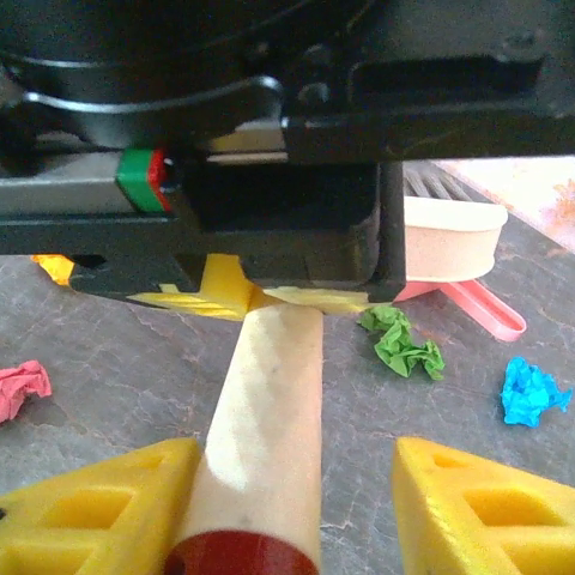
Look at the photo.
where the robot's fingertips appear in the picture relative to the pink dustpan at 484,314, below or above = below
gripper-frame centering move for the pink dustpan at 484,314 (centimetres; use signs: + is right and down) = (14.3, 10.5)
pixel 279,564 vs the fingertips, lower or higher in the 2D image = lower
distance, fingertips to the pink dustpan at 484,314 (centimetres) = 30.1
